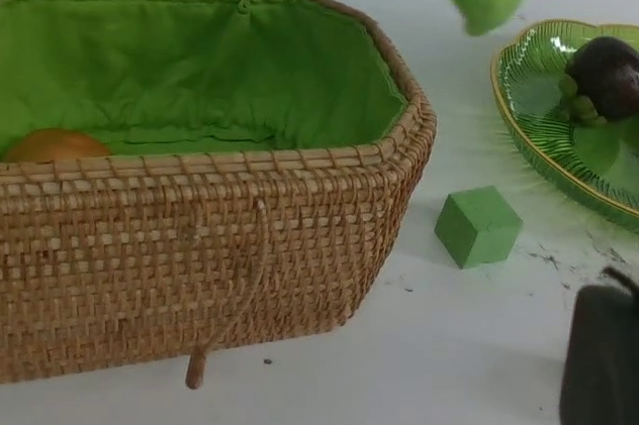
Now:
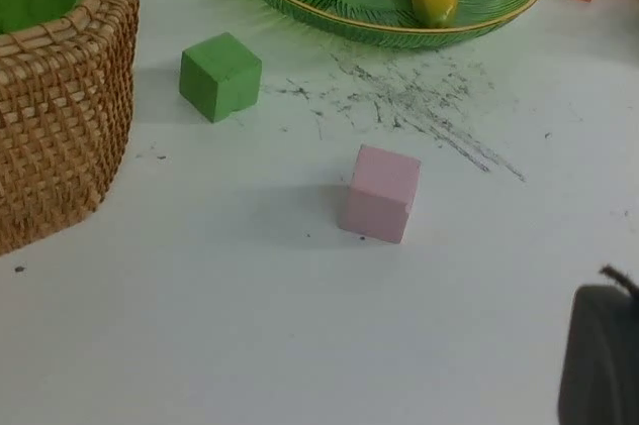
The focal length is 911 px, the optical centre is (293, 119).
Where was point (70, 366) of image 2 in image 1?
out of view
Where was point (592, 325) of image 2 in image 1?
on the gripper
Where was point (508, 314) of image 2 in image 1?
out of view
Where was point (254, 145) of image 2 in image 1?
[497, 302]
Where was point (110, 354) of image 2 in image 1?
out of view
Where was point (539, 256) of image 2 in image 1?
out of view
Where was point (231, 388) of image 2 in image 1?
out of view
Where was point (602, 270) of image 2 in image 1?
out of view
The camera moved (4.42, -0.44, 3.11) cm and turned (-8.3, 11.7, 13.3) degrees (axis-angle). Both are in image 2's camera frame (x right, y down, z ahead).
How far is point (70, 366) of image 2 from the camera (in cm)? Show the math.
In image 1: out of view, so can't triangulate
Depth by eye ≈ 41.7 cm
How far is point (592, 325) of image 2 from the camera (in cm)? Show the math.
In image 1: it moves with the camera, so can't triangulate
Depth by eye ≈ 10.7 cm
